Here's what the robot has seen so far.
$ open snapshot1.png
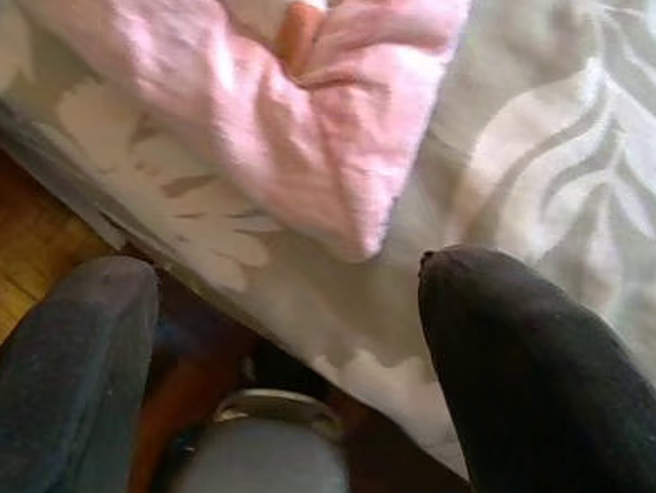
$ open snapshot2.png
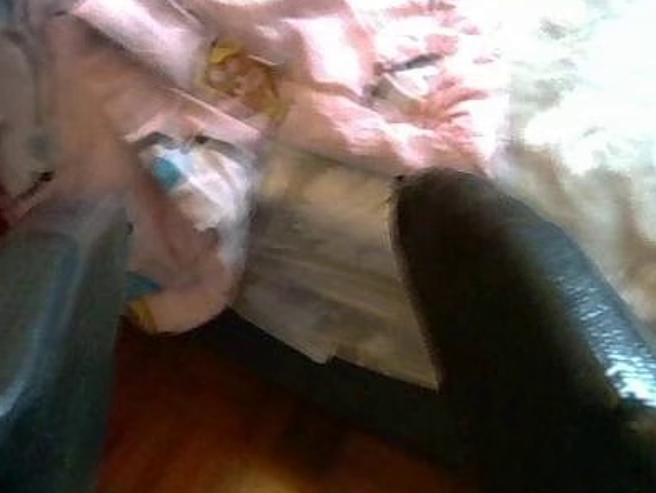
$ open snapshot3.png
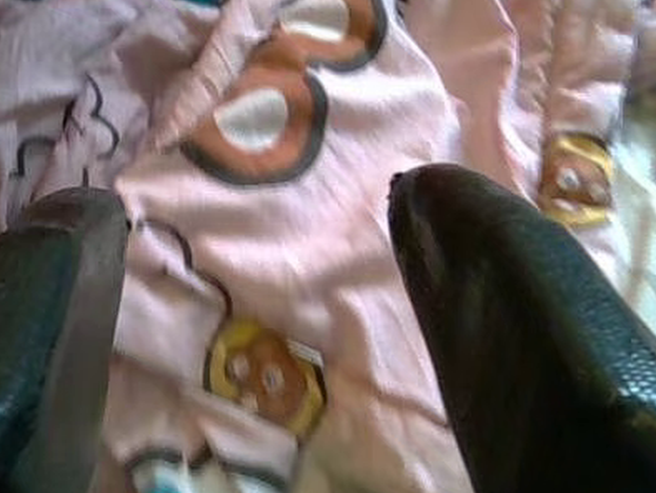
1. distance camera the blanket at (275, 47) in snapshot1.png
21 centimetres
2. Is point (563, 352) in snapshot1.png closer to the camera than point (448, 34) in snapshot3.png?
yes
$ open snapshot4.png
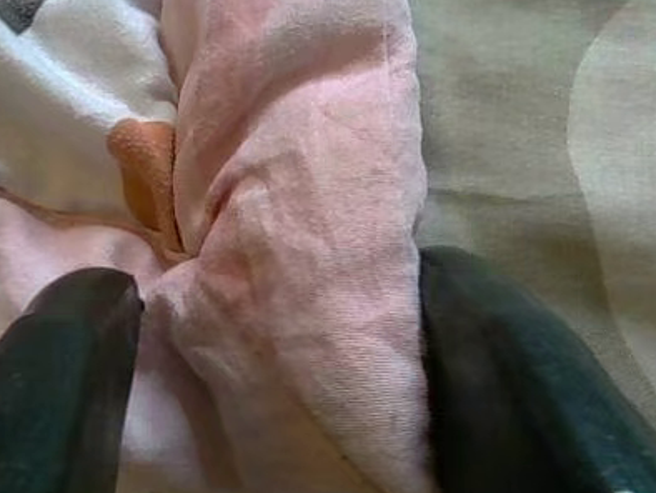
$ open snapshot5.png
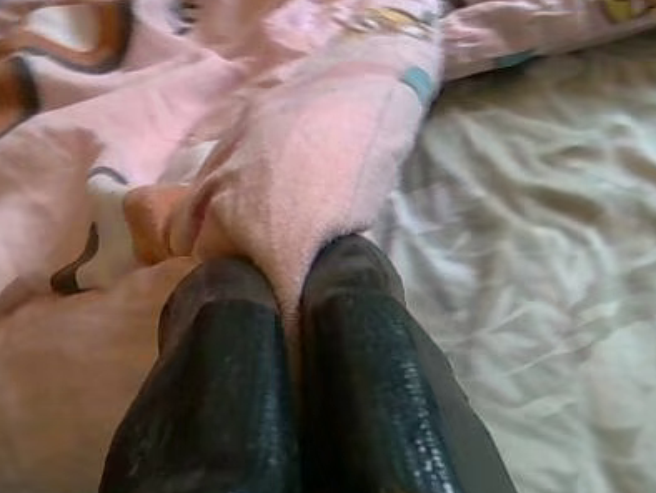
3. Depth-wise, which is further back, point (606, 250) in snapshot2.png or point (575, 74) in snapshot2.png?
point (575, 74) in snapshot2.png
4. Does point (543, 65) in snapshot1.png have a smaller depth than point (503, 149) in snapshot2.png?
yes
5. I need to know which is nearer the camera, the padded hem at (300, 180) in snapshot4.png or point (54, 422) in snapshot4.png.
point (54, 422) in snapshot4.png
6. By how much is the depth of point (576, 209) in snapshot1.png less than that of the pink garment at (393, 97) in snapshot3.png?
15 centimetres
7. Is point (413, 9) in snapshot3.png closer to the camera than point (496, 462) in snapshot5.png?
no
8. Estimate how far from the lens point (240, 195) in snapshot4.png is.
10 centimetres
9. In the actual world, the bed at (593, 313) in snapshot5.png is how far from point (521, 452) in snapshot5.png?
10 centimetres
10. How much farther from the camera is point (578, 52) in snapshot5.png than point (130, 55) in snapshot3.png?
13 centimetres
